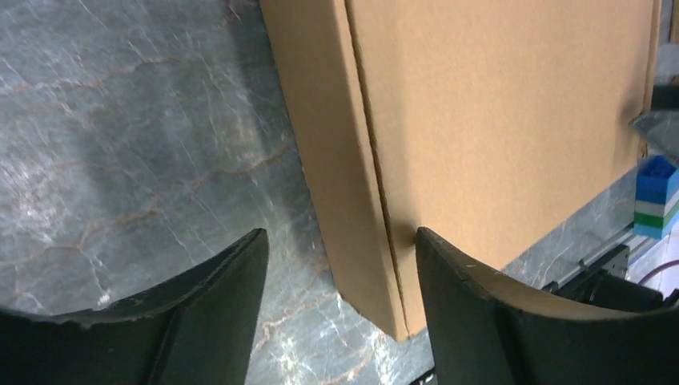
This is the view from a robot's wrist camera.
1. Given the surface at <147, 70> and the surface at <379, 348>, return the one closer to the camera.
the surface at <147, 70>
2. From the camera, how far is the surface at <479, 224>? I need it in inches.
~6.8 inches
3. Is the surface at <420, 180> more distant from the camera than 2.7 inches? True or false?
true
